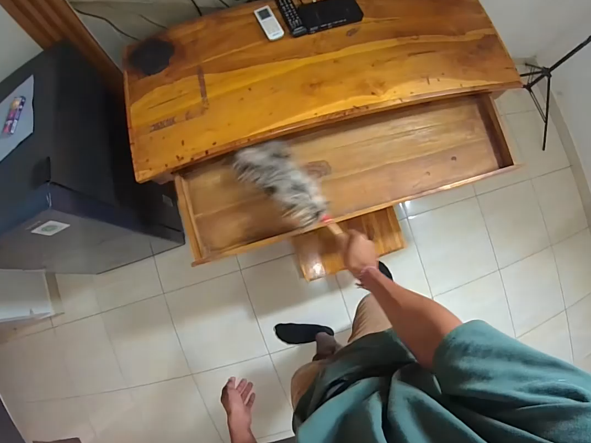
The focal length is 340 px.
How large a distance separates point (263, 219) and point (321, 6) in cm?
63.8

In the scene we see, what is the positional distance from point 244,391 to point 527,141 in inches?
77.23

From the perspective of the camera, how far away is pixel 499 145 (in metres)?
0.921

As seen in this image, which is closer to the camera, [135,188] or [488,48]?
[488,48]

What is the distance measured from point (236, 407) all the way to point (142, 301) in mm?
1025

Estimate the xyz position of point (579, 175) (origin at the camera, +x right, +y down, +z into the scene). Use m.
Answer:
(1.728, -0.305, 1.533)

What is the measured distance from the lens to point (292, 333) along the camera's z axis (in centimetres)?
147.5

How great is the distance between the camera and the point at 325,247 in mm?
1109

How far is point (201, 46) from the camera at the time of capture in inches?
33.66

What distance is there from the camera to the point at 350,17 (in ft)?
2.776

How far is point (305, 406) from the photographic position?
55.0 centimetres

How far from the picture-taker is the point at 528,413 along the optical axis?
171 mm

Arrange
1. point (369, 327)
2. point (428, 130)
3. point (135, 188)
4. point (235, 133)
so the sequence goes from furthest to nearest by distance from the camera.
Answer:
point (135, 188) > point (428, 130) > point (235, 133) > point (369, 327)

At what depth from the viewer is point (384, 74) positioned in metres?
0.848

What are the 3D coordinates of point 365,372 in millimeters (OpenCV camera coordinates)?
(102, 233, 478)

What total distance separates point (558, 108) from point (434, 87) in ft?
4.496

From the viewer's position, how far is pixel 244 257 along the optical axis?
5.035ft

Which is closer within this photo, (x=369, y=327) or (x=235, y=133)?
(x=369, y=327)

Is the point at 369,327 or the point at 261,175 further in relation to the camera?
the point at 261,175

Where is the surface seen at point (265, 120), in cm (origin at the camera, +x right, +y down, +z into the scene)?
(-8.1, -25.3, 83.5)

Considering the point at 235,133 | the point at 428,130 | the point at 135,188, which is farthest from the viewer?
the point at 135,188

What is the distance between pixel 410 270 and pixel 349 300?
1.018 ft

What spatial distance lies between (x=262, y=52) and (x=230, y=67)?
0.314 feet
